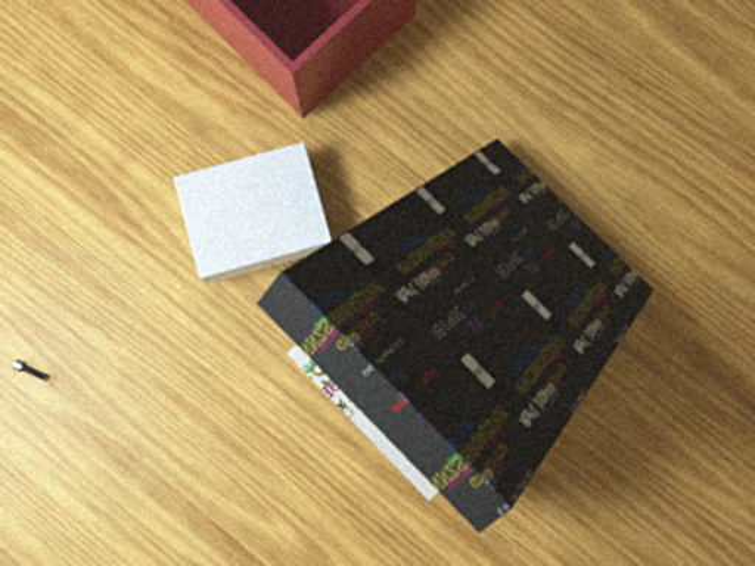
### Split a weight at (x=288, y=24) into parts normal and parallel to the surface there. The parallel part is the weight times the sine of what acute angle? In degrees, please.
0 degrees

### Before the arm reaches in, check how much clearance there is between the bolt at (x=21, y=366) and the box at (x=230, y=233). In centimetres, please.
11.7 centimeters

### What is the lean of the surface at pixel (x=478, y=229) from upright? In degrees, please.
42 degrees

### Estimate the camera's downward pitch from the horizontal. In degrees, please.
82 degrees

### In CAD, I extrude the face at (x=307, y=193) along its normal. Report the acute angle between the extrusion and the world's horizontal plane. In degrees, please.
90 degrees

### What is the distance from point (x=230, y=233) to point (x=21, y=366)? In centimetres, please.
16.2 centimeters

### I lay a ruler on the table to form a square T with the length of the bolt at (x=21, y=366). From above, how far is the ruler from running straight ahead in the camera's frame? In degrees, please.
24 degrees

